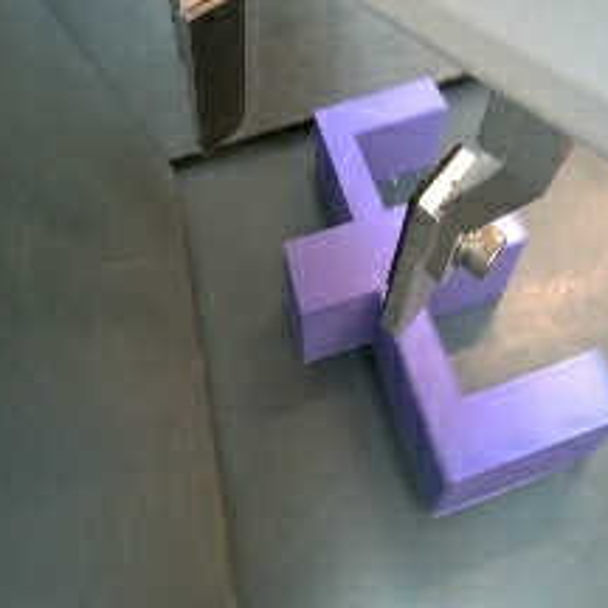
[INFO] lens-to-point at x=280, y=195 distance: 9.9 inches
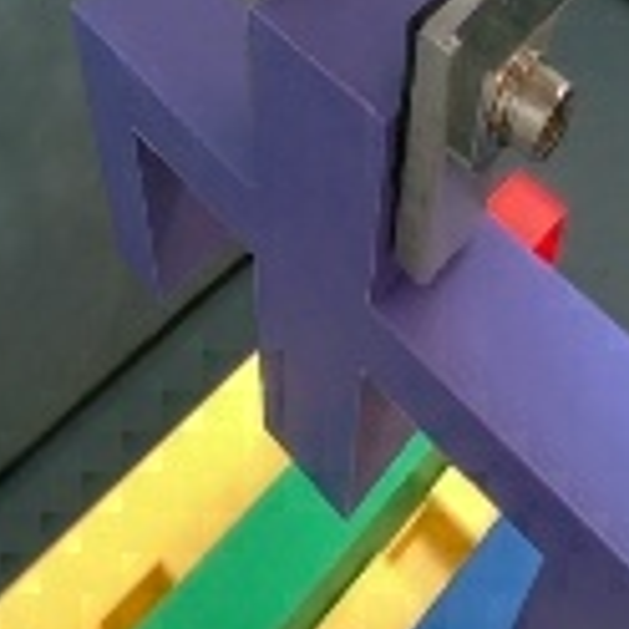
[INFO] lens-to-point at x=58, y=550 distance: 13.5 inches
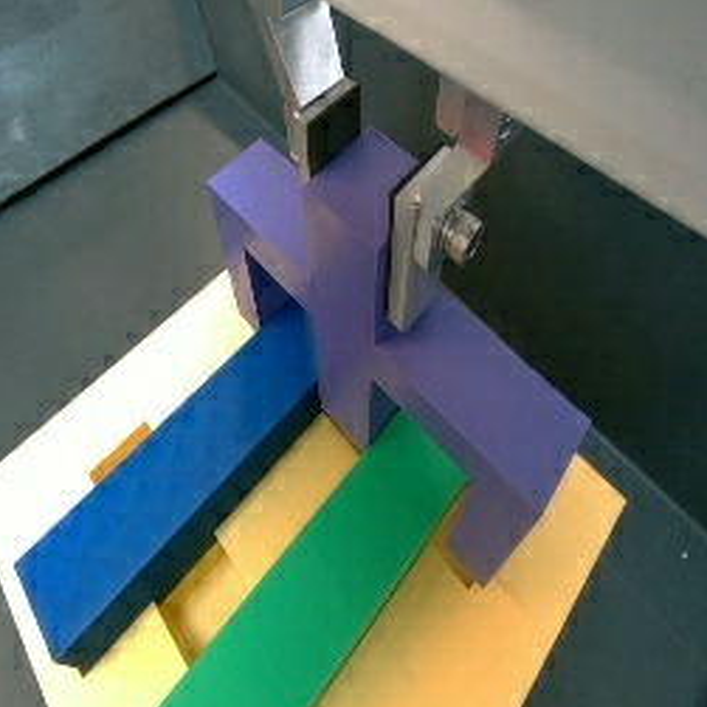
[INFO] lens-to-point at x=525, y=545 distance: 8.1 inches
